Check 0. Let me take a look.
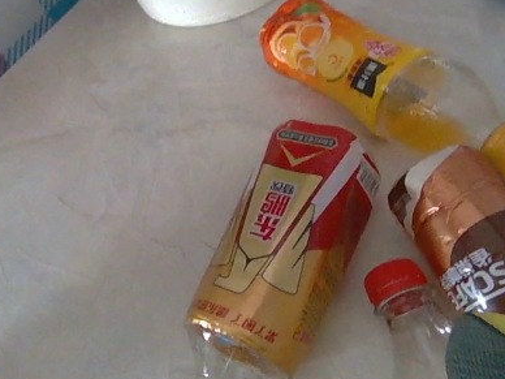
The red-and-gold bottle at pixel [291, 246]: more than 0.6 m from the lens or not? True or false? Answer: false
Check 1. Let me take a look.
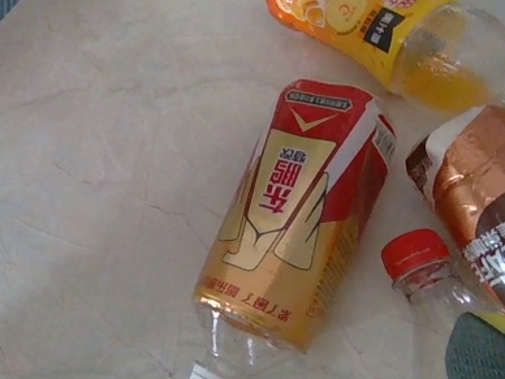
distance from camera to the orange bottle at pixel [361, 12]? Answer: 0.315 m
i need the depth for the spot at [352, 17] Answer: 0.319 m
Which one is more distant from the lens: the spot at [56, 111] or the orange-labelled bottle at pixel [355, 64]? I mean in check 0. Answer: the spot at [56, 111]
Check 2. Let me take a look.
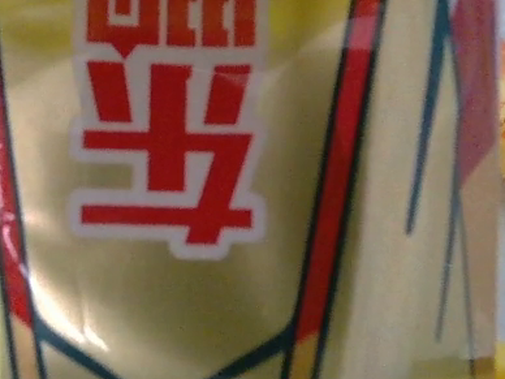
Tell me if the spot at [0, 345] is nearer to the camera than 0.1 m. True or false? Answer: true
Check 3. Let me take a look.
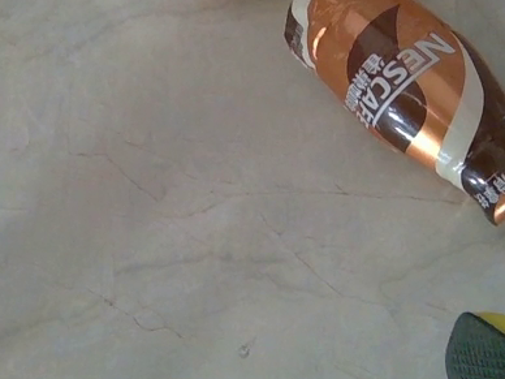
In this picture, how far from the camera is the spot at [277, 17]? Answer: 0.326 m
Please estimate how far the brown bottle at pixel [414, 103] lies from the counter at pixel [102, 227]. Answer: 0.202 m
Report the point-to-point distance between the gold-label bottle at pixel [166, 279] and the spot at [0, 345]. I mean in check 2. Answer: 0.020 m
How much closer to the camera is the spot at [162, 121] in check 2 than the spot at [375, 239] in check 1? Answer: 0.255 m
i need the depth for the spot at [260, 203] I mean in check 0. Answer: 0.292 m
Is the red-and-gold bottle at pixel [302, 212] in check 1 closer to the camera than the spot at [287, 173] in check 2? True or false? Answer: false
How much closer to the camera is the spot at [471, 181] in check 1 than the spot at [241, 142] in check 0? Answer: 0.163 m
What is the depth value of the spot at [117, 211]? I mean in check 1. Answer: 0.372 m
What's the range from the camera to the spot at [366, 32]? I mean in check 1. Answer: 0.312 m
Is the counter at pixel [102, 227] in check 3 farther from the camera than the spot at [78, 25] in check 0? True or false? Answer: false
